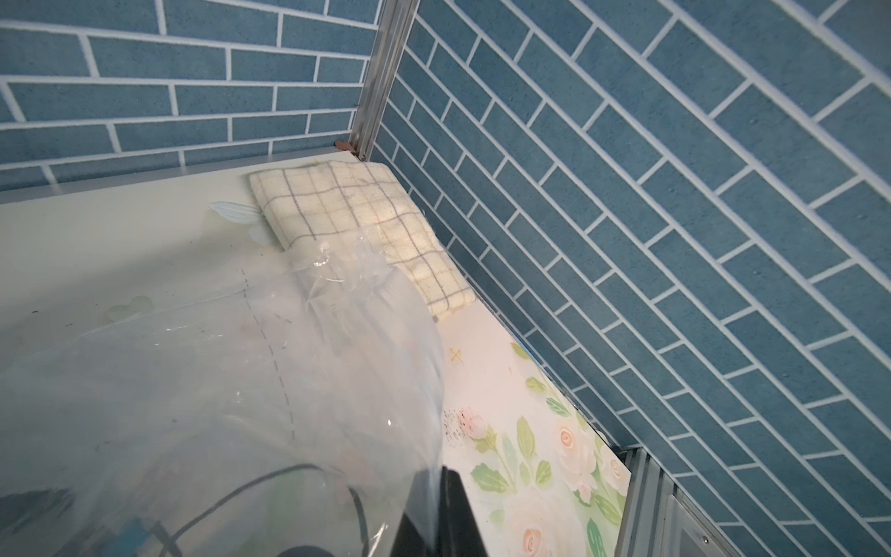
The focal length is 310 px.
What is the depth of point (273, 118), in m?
0.458
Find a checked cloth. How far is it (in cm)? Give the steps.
Pixel: (367, 226)
Edge pixels: (261, 173), (451, 260)
Size in the image = sqrt((451 - 261)**2 + (260 - 173)**2) = 209 px
True size ~ 27.5 cm
Distance from the camera = focal length * true size / size in the image = 310 * 27.5 / 209 = 40.8 cm
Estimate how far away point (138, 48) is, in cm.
30.3
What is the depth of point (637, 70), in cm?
33.4
